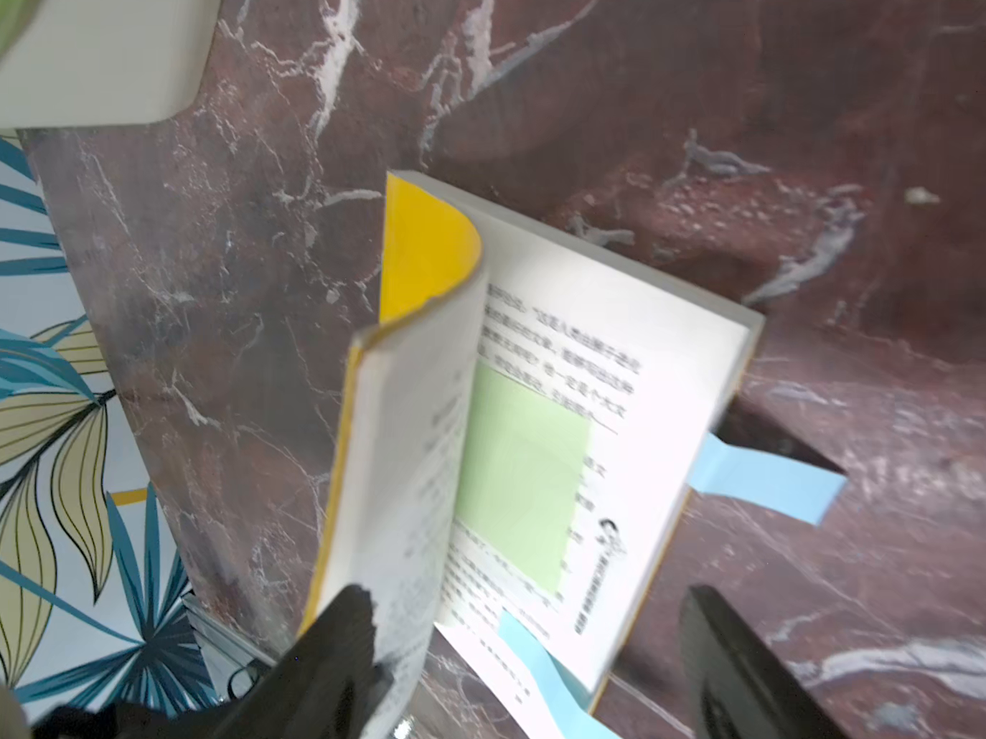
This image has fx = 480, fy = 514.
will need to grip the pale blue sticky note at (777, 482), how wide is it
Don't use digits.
Sixteen millimetres.
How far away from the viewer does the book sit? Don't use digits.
One hundred sixty-seven millimetres.
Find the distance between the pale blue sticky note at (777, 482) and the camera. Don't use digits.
One hundred forty-seven millimetres.
